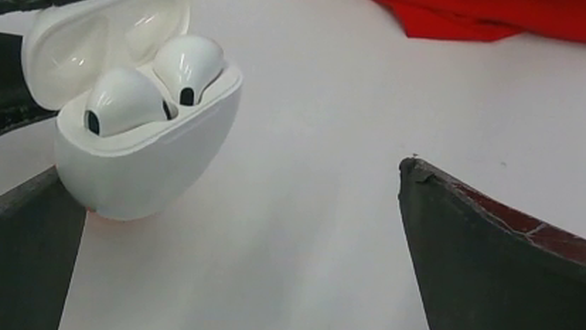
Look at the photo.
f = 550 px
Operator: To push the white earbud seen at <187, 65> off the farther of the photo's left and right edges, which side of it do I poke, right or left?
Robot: left
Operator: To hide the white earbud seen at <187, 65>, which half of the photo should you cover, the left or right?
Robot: left
